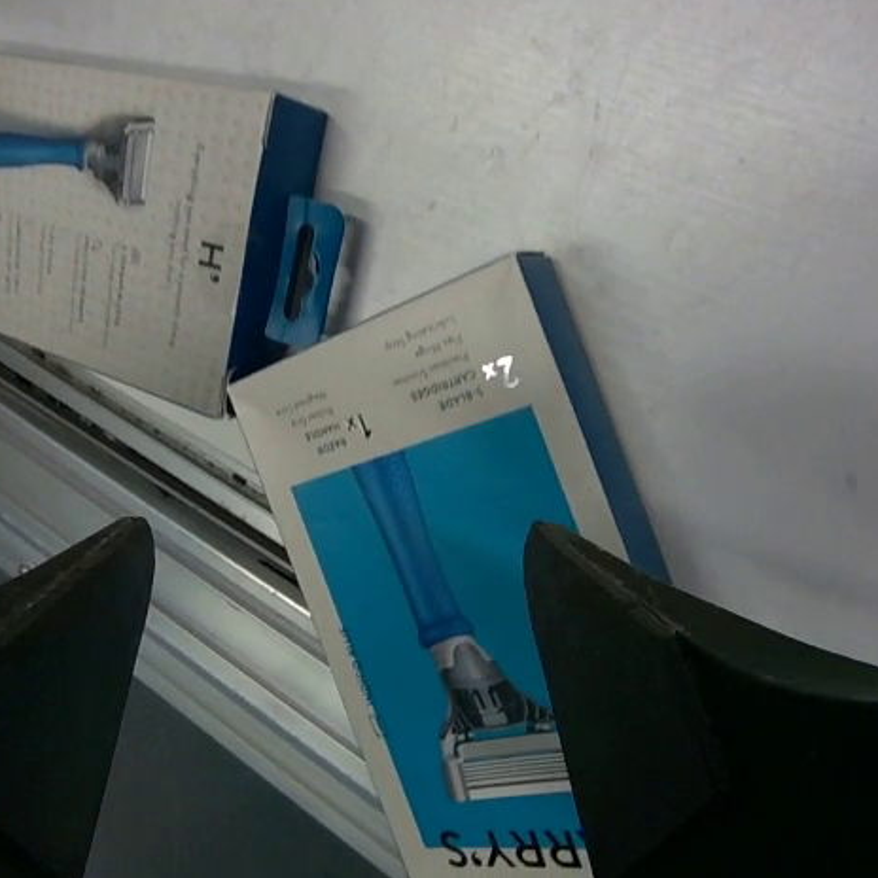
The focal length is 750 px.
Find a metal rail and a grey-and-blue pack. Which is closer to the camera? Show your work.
Metal rail: pixel (192, 570), depth ~ 33.5 cm
Grey-and-blue pack: pixel (97, 207), depth ~ 27.9 cm
Compare the depths: 27.9 < 33.5
Answer: grey-and-blue pack
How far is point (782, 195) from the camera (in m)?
0.201
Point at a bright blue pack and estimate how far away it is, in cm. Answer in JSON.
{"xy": [466, 623], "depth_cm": 23.0}
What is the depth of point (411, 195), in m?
0.253
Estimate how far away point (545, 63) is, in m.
0.225
